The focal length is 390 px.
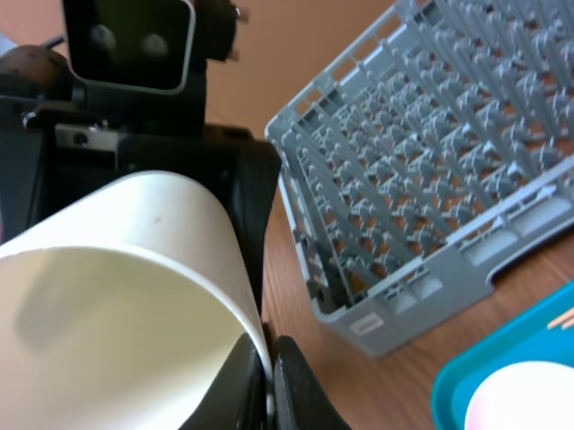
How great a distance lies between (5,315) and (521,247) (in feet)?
1.404

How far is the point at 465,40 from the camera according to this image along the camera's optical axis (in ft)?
2.060

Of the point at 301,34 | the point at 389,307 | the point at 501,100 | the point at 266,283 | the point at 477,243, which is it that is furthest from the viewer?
the point at 301,34

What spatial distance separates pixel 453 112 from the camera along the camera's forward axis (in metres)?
0.573

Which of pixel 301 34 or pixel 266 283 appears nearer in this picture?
pixel 266 283

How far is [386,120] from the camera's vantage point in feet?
2.181

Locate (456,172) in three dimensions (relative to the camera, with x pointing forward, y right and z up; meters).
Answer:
(0.518, 0.220, 0.056)

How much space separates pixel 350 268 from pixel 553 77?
346 millimetres

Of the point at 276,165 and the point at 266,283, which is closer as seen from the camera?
the point at 276,165

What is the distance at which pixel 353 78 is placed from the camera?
2.454ft

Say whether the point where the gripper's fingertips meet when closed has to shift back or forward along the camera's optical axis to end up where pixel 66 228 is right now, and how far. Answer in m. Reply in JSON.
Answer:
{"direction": "back", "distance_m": 0.019}

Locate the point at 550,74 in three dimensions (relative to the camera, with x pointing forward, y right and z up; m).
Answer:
(0.504, 0.332, 0.178)

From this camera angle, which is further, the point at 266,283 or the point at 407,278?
the point at 266,283

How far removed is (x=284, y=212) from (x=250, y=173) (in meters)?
0.617

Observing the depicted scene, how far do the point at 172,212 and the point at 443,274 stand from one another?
36.3 centimetres

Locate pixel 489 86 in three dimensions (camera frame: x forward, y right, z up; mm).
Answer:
(551, 281, 179)

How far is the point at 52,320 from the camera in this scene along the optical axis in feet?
0.363

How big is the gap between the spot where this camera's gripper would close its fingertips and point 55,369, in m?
0.064

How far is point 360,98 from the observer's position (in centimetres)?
74.7

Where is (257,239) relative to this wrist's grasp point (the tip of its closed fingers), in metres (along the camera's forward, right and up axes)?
(0.051, -0.006, 0.025)

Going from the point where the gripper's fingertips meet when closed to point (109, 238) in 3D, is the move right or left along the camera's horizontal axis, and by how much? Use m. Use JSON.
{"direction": "left", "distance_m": 0.028}

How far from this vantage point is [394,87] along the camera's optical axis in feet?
2.295

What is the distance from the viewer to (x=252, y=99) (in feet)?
2.718

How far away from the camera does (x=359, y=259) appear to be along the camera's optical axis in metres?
0.547

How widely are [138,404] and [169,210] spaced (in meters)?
0.068

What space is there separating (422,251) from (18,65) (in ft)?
1.480

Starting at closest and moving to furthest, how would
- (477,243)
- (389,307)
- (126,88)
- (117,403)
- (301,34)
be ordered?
(117,403)
(126,88)
(477,243)
(389,307)
(301,34)
